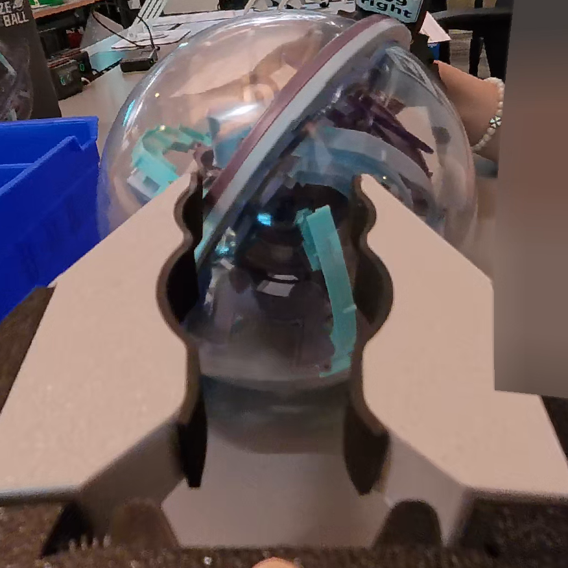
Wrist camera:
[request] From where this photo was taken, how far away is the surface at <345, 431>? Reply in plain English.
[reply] Its depth is about 8.3 cm.
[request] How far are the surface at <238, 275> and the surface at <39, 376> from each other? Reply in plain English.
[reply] About 8.7 cm apart.
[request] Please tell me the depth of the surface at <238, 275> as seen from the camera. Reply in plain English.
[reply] 16.1 cm, roughly.
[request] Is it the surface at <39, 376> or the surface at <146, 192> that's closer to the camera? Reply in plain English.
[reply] The surface at <39, 376>, I think.
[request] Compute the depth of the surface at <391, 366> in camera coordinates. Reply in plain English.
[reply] I'd say 8.1 cm.
